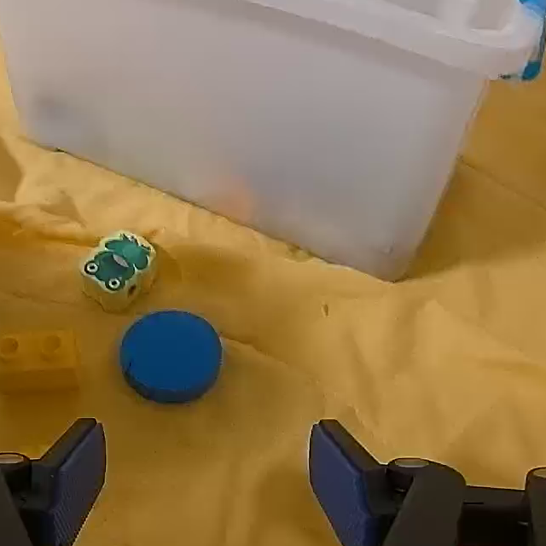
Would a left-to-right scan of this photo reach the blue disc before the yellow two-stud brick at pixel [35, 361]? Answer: No
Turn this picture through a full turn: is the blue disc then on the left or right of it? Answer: Left
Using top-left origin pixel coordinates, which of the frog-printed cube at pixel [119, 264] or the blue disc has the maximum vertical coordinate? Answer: The blue disc
